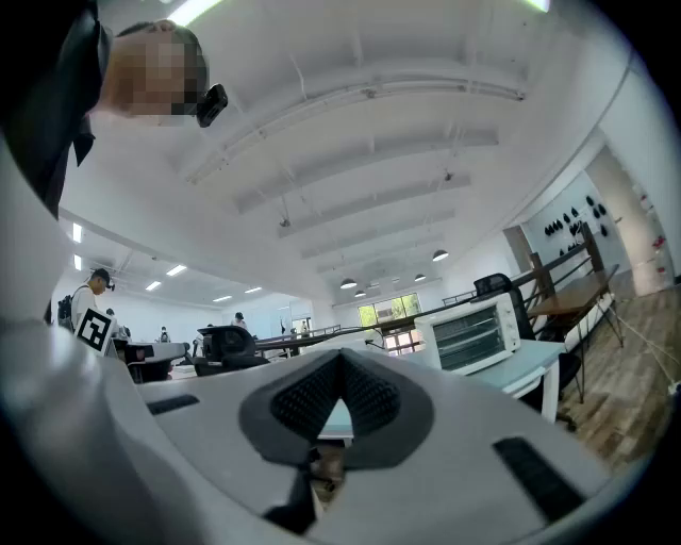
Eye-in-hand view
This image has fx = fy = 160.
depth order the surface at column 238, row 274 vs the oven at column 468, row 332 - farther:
the surface at column 238, row 274
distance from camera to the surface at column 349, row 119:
6.0 ft
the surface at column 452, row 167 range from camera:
9.5 ft
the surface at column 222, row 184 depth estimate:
7.3 ft
